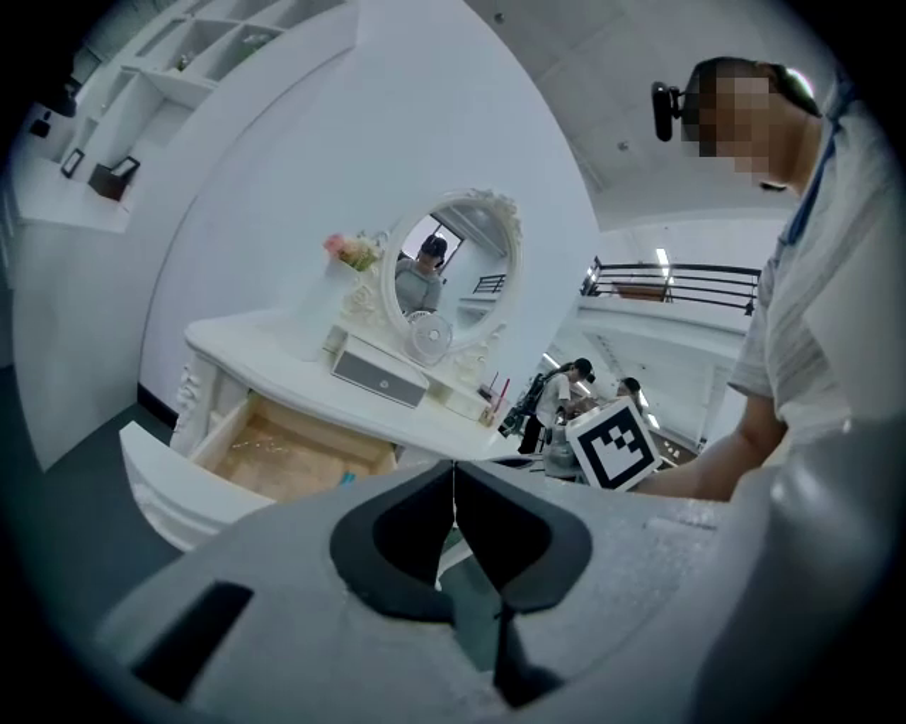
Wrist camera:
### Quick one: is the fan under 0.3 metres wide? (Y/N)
Y.

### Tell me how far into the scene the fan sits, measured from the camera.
It's 0.724 metres away.

